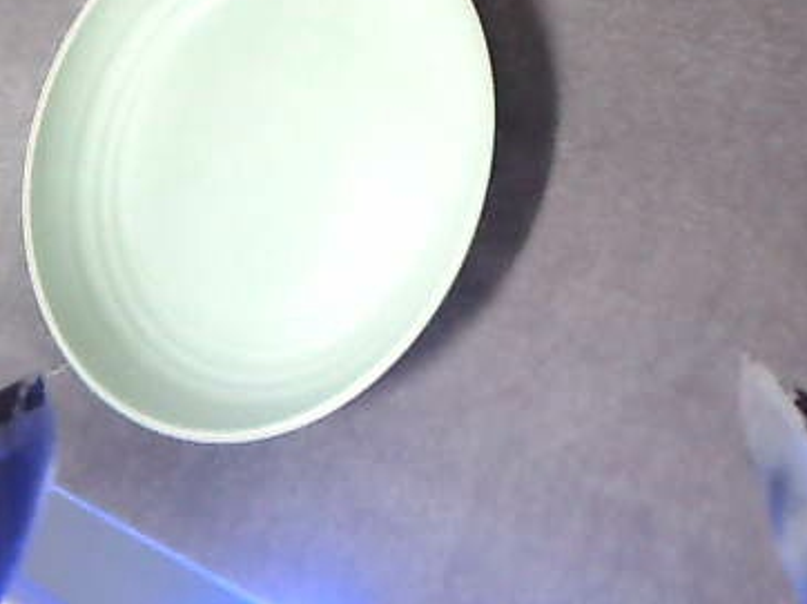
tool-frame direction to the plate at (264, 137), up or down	down
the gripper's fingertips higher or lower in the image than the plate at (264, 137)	lower
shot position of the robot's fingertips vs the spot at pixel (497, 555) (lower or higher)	higher
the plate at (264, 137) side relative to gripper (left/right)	left
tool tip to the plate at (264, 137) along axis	9.2 in
